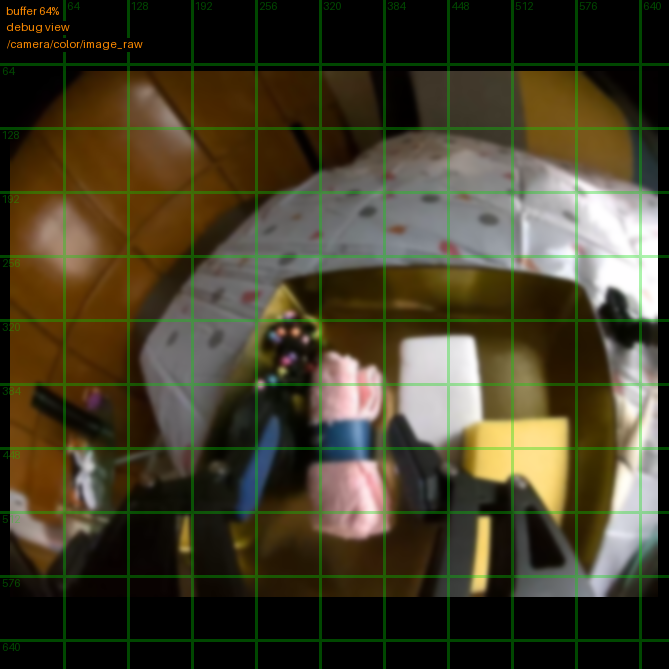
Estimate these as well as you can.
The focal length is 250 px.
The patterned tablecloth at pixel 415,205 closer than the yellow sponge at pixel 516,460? Nope.
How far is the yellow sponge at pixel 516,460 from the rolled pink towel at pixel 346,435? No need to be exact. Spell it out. One hundred two millimetres.
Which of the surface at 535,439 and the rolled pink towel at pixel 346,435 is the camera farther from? The rolled pink towel at pixel 346,435.
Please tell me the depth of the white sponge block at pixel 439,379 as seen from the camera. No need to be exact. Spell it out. One hundred fifty-three millimetres.
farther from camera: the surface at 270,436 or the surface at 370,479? The surface at 370,479.
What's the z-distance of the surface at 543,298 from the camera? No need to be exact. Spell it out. One hundred thirty-nine millimetres.
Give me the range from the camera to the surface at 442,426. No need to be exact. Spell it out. One hundred thirty-eight millimetres.
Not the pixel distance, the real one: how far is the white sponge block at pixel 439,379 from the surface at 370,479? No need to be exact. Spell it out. Seventy-eight millimetres.
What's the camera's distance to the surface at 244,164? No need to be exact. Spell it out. Six hundred sixty-five millimetres.
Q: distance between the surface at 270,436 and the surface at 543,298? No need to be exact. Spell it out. Two hundred eleven millimetres.
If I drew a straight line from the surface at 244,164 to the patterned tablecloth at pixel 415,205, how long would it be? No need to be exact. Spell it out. Seven hundred thirty-nine millimetres.
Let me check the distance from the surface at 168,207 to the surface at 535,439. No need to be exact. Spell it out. Nine hundred sixteen millimetres.
